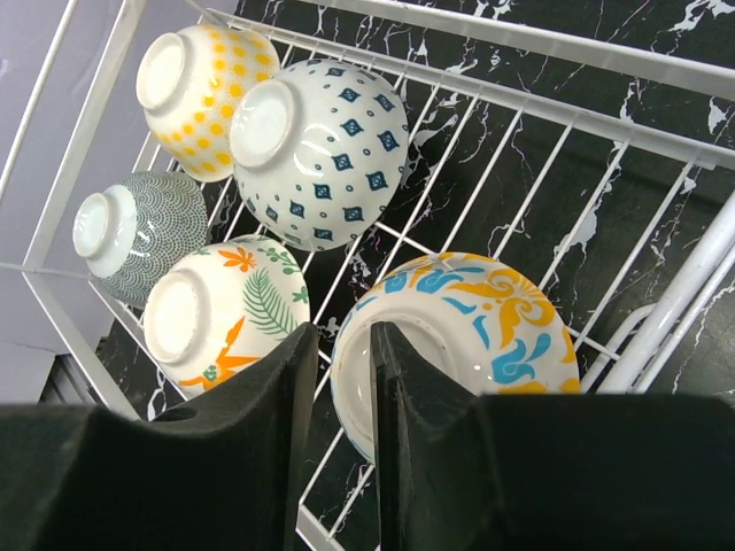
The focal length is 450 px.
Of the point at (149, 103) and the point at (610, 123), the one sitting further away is the point at (149, 103).
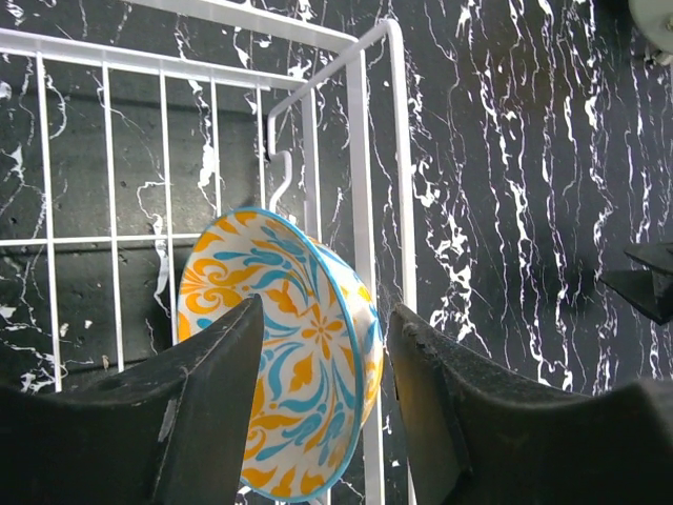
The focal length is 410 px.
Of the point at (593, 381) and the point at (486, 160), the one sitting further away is the point at (593, 381).
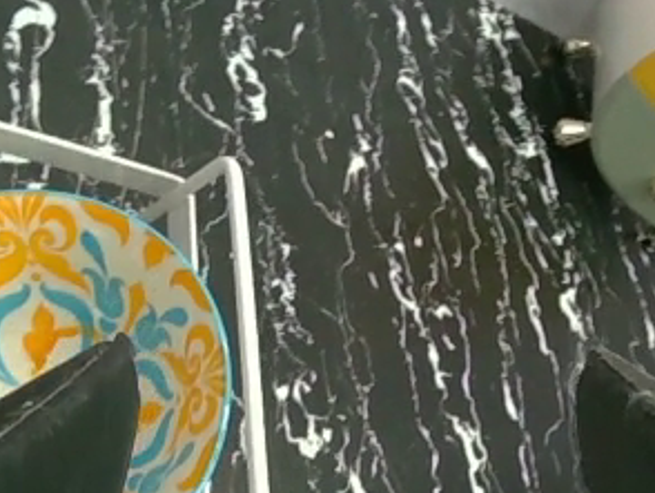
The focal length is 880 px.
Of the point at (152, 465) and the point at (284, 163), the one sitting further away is the point at (284, 163).
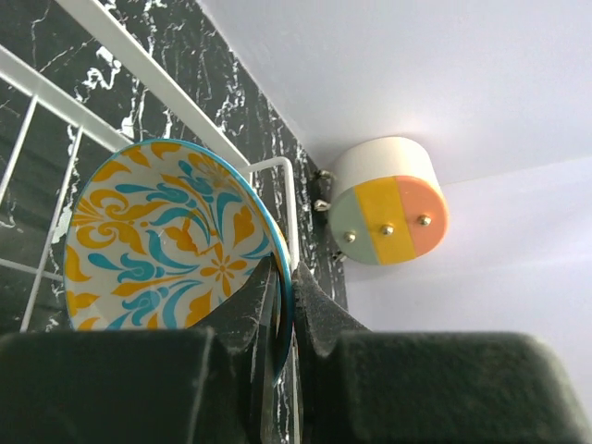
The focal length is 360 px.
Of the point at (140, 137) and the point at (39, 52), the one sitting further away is the point at (140, 137).
